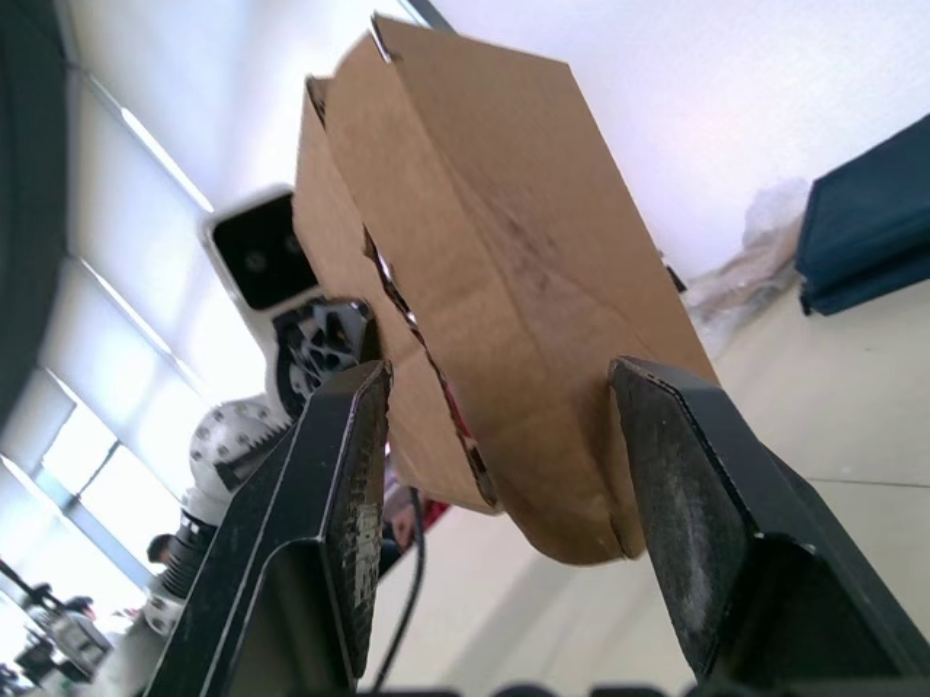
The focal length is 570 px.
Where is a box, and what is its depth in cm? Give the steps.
Pixel: (462, 204)
Edges: (373, 32), (618, 557)
Apparent size = sqrt((618 - 373)**2 + (557 - 32)**2) = 579 px
Physical size ~ 9.5 cm
Distance = focal length * physical size / apparent size = 570 * 9.5 / 579 = 9.4 cm
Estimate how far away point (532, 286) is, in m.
0.096
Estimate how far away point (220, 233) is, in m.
0.214
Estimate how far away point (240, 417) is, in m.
0.289
